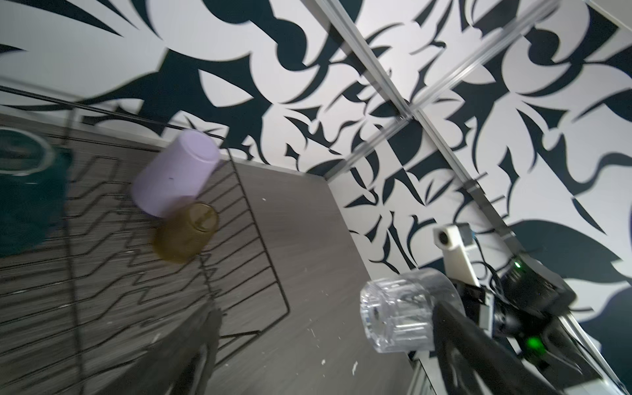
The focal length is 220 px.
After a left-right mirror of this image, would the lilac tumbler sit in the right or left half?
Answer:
Right
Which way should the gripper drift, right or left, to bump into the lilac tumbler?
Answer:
Left
